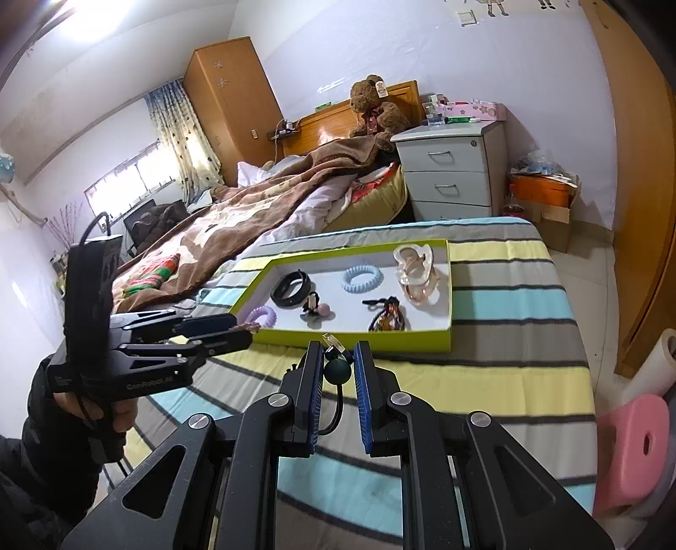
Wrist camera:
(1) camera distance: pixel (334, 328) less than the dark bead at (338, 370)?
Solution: no
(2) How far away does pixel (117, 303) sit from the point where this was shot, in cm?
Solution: 79 cm
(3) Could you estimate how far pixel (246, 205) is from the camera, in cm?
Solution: 142 cm
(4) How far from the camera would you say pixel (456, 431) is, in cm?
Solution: 6 cm
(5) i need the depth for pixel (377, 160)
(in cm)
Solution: 114 cm
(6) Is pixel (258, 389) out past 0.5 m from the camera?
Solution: no
